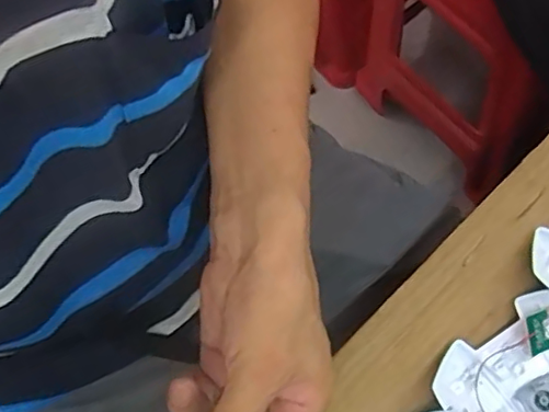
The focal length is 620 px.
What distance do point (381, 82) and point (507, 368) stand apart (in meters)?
0.797

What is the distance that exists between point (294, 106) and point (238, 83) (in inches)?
1.51

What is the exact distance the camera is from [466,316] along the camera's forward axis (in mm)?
362

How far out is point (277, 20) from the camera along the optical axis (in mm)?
387

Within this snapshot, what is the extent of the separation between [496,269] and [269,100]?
170mm

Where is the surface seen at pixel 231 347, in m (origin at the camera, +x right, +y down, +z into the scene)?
(-0.020, 0.071, 0.313)

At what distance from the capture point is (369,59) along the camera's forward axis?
1079mm

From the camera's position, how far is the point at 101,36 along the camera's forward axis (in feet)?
0.961

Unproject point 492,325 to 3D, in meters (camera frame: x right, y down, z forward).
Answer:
(0.132, 0.073, 0.357)

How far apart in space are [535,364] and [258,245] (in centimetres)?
18.0

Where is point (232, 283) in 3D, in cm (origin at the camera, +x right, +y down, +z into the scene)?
(-2.0, 3.9, 32.2)

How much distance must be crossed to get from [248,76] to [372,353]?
0.594 ft

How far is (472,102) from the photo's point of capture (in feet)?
3.698

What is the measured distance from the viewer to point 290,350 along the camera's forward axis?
0.996 feet

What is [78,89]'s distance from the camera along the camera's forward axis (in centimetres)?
30.7

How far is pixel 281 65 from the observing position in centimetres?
37.8

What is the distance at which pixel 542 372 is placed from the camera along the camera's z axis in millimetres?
343
